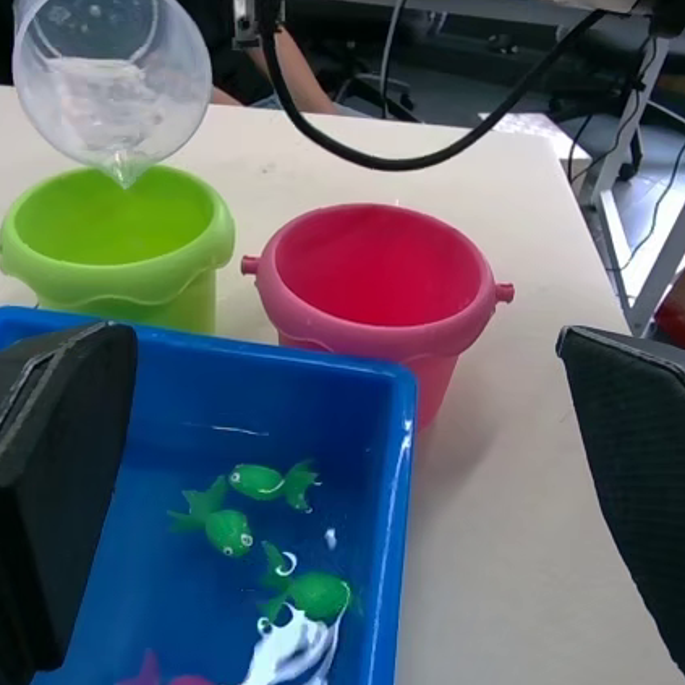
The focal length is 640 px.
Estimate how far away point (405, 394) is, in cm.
26.8
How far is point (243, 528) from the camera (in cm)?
27.6
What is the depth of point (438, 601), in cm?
26.9
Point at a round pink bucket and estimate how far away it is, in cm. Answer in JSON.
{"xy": [370, 280], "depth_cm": 37.3}
